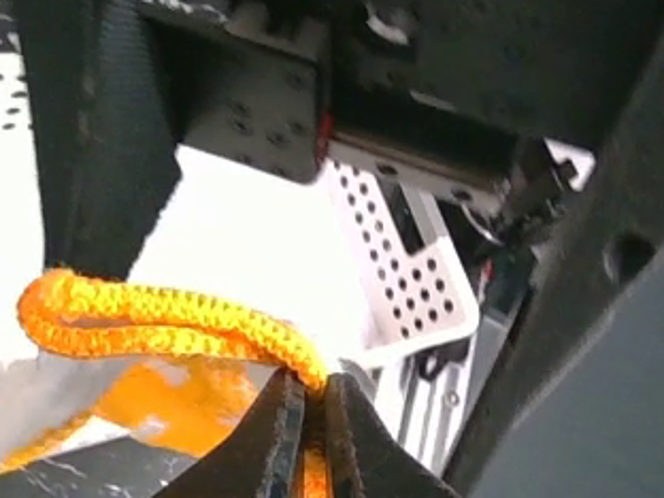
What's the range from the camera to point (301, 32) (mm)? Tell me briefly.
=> Its depth is about 179 mm.
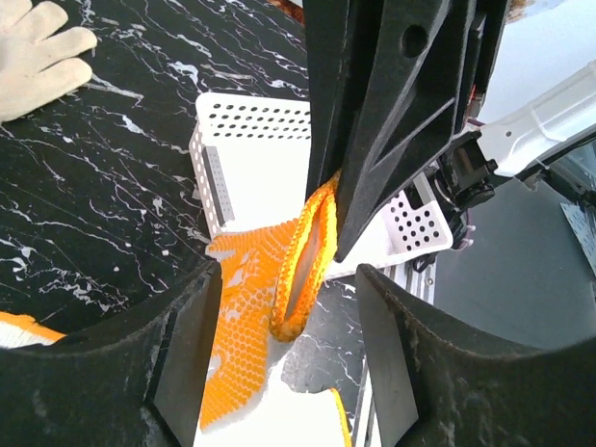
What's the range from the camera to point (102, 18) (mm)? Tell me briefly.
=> Its depth is about 464 mm.
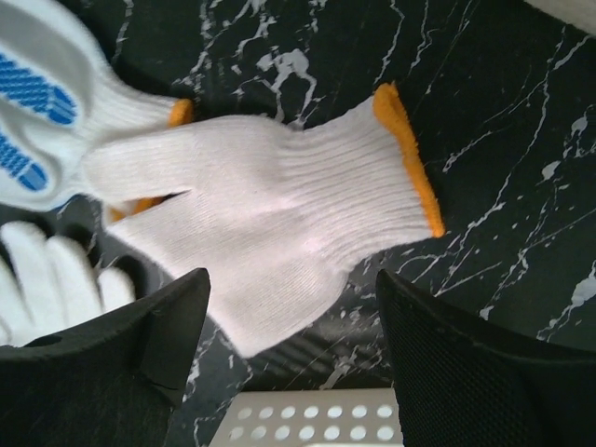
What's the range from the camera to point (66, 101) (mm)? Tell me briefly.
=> Its depth is about 184 mm.
